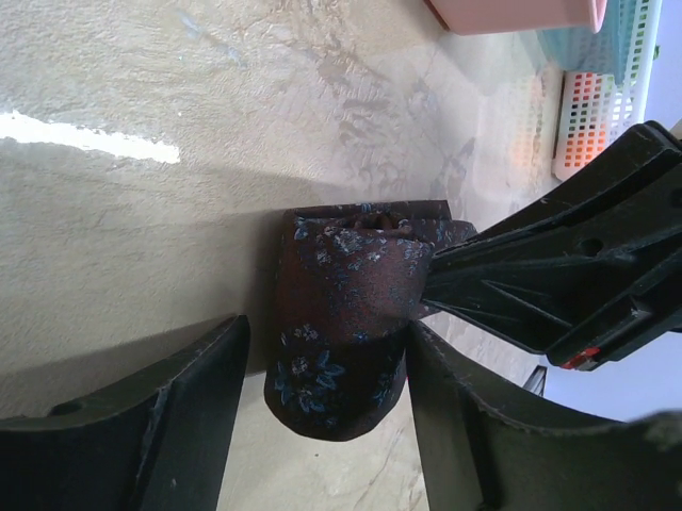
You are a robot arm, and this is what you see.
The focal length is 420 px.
> What lateral correction lines the TCP up with the patterned fabric at 354,265?
0.4 inches right
